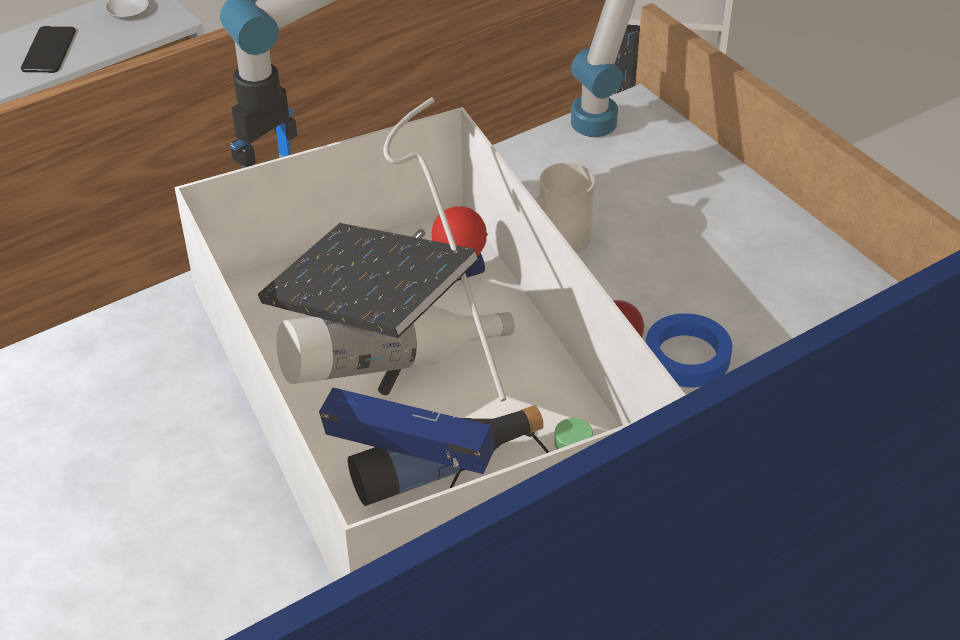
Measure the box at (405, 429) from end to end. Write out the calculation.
Physical span ≈ 20.4 cm
Edge pixels: (321, 408), (493, 451)
Span in the image = √((493 - 321)² + (451 - 408)²) = 177 px
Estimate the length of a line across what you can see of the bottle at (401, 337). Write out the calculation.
Physical span ≈ 25.3 cm
Edge pixels: (277, 353), (476, 328)
Span in the image = √((476 - 277)² + (353 - 328)²) = 201 px
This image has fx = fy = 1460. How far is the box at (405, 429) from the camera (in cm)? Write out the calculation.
Depth = focal length · physical span / span in the image = 1460 · 20.4 / 177 = 168.3 cm
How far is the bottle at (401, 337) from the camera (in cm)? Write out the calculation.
Depth = focal length · physical span / span in the image = 1460 · 25.3 / 201 = 183.8 cm
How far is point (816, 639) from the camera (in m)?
1.537
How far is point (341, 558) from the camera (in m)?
1.521
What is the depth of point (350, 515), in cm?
167.3
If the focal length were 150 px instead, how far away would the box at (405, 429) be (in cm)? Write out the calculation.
Depth = focal length · physical span / span in the image = 150 · 20.4 / 177 = 17.3 cm
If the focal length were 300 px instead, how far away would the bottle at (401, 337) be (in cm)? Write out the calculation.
Depth = focal length · physical span / span in the image = 300 · 25.3 / 201 = 37.8 cm
